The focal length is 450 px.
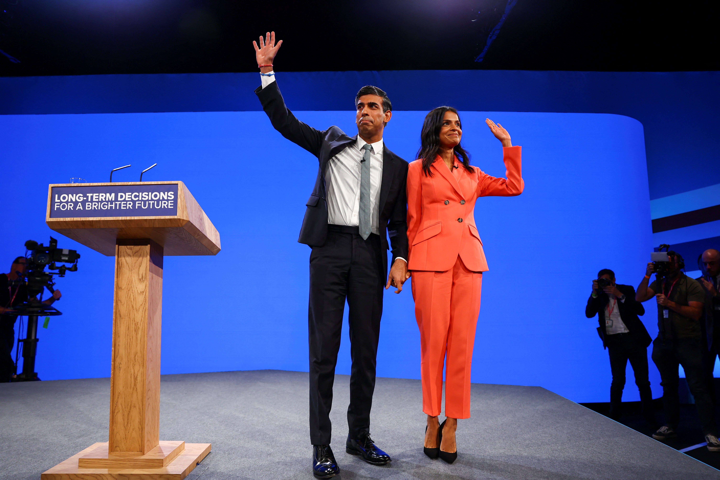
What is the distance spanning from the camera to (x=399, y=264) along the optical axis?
1.81m

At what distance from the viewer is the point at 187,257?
4.27m

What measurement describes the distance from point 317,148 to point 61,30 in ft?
14.2

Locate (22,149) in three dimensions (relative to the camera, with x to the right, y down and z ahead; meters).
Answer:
(-3.35, -0.90, 4.44)

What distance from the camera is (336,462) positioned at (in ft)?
5.15

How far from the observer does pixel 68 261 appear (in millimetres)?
3656

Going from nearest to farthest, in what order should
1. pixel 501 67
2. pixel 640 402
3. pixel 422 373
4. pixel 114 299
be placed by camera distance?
pixel 114 299
pixel 422 373
pixel 640 402
pixel 501 67

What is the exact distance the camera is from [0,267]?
4379mm

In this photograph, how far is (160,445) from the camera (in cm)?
155

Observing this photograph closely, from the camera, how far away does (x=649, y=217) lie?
14.0 feet

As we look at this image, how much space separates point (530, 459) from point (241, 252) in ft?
10.7

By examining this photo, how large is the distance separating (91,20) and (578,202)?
5145mm

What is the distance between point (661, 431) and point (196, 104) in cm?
521

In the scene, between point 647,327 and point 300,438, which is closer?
point 300,438

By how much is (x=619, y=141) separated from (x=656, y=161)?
0.77 metres

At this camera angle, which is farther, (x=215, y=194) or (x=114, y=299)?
(x=215, y=194)

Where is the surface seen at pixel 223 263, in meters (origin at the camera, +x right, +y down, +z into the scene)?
(-1.30, 0.23, 4.29)

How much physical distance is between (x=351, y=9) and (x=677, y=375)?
412 centimetres

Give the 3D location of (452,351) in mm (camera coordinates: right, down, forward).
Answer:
(360, 435, 1749)

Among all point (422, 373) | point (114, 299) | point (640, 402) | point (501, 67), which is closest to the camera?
point (114, 299)

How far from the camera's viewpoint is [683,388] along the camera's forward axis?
421cm

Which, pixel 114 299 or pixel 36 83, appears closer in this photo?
pixel 114 299

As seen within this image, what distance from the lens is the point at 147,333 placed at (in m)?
1.46
